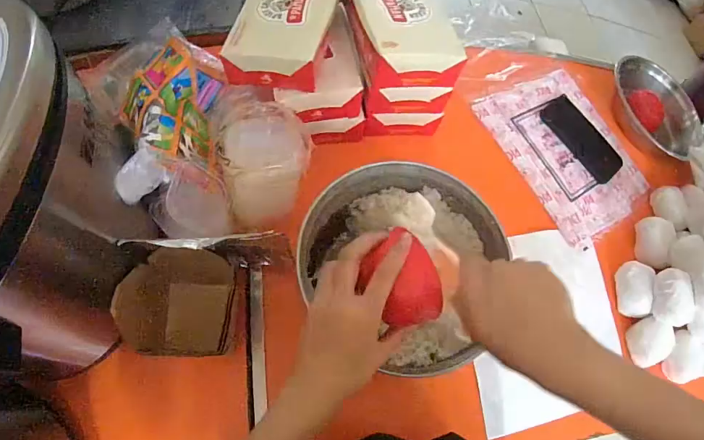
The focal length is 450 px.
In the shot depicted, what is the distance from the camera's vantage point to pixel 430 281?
0.368 meters

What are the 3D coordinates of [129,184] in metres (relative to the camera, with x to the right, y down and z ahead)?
(-0.234, -0.044, 0.430)

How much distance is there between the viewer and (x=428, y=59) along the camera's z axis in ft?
1.615

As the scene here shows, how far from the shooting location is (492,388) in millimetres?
552

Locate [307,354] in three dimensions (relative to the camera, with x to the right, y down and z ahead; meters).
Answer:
(-0.036, 0.109, 0.347)

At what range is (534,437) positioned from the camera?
525 millimetres

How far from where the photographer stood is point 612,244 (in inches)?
24.64

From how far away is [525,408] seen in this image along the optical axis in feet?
1.759

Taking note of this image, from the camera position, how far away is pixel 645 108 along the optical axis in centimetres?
73.1

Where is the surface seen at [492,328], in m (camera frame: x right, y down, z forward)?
(0.103, 0.076, 0.304)

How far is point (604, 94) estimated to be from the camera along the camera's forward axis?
0.758m

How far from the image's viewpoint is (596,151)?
2.323ft
